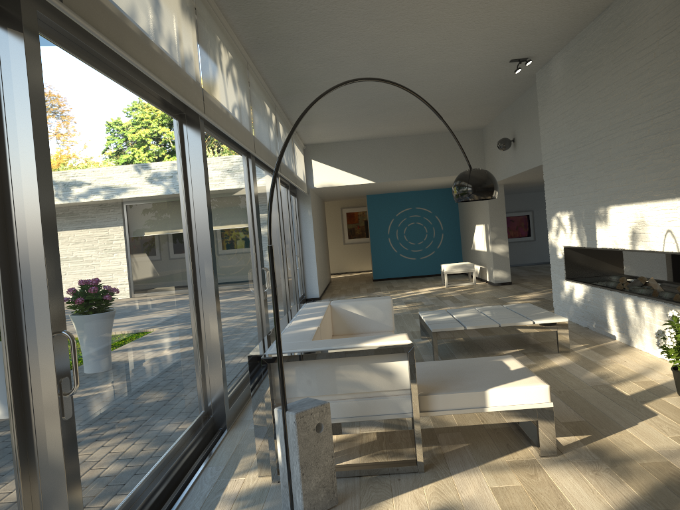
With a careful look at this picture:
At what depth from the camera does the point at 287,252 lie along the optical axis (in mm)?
8957

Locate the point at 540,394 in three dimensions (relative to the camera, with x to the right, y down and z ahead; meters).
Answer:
(1.03, 0.76, 3.02)

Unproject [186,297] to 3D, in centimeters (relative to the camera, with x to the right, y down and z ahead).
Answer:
(-96, 31, 368)

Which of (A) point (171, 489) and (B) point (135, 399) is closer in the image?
(B) point (135, 399)

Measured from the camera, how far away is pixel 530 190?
14.5 meters

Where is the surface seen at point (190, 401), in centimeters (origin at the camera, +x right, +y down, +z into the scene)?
(-91, 94, 358)

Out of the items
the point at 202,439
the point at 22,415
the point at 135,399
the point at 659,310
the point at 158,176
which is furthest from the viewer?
the point at 659,310

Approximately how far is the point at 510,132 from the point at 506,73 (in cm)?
225

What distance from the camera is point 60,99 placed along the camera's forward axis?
2290 millimetres

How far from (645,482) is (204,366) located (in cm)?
260

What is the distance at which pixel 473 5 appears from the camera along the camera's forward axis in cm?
494

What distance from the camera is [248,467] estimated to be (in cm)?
322

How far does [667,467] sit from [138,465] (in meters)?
2.49

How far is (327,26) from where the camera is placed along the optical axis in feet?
16.8

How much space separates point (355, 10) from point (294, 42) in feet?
2.80

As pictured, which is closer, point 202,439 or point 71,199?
point 71,199

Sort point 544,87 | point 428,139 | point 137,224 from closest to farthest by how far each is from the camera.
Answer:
point 137,224
point 544,87
point 428,139

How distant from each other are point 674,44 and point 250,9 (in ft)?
10.4

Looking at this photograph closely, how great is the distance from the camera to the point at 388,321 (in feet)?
16.5

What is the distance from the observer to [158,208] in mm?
3306

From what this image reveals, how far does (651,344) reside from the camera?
4947 mm

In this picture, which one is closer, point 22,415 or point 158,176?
point 22,415

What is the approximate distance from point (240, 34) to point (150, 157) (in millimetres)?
2345
